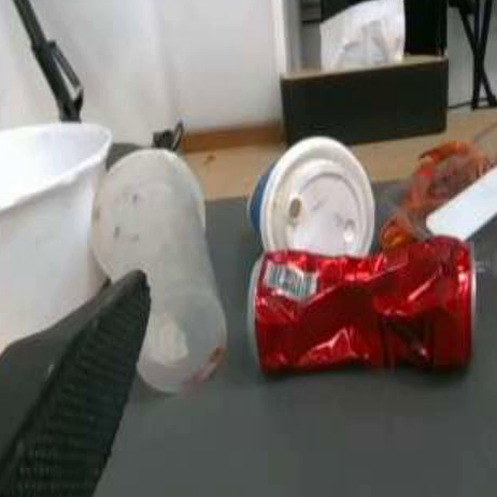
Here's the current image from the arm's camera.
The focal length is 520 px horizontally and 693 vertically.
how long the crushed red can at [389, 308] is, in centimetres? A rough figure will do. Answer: 13cm
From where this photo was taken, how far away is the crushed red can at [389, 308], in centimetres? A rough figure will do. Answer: 31cm
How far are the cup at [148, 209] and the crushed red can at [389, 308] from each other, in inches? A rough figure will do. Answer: 7in
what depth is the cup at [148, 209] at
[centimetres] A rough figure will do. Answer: 37cm
